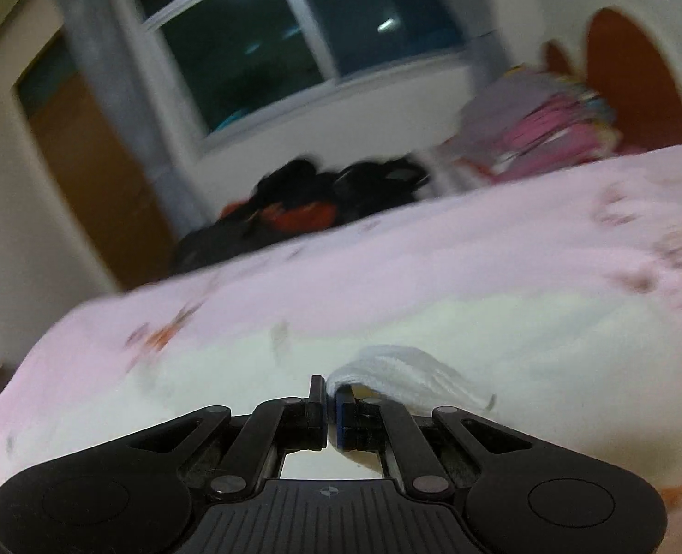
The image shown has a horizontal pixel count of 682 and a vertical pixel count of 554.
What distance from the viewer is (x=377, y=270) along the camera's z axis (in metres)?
0.345

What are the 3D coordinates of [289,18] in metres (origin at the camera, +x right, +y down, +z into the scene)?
(-0.250, -1.362, 1.410)

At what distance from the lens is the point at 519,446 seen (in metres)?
0.067

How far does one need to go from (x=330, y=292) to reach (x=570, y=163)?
40.25 inches

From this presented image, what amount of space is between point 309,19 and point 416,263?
5.652ft

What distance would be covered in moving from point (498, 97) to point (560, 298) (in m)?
1.342

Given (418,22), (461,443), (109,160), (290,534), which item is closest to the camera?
(290,534)

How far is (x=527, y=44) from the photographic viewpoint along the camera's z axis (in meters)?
1.279

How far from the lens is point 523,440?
2.62 inches

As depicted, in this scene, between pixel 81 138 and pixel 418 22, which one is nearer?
pixel 418 22

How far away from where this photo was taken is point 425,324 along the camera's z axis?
0.847 feet

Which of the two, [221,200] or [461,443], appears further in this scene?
[221,200]

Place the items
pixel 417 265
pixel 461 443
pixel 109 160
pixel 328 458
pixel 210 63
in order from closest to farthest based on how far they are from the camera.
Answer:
pixel 461 443
pixel 328 458
pixel 417 265
pixel 210 63
pixel 109 160

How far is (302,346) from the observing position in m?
0.290

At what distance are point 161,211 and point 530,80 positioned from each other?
210.8 centimetres

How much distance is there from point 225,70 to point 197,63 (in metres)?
0.181

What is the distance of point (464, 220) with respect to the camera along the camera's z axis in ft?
1.208

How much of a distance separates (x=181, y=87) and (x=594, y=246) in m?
2.044

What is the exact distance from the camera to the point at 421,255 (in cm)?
34.0

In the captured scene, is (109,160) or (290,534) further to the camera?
(109,160)

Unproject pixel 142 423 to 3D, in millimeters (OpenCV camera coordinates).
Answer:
(-190, 138, 269)

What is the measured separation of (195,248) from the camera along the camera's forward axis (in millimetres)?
1100

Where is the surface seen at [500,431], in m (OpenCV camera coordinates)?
(0.040, 0.038, 0.073)
